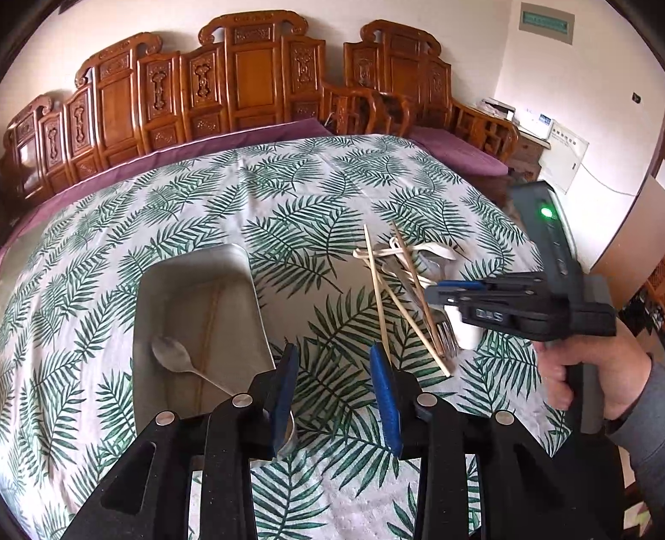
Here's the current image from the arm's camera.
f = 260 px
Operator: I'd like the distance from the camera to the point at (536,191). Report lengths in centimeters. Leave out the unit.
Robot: 12.5
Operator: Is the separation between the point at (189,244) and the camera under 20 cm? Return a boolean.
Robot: False
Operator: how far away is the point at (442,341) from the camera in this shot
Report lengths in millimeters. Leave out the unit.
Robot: 249
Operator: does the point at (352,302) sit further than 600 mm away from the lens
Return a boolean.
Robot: False
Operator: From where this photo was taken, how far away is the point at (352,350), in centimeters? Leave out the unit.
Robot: 24.8
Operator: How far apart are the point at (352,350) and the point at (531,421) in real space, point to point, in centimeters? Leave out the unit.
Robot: 22.1
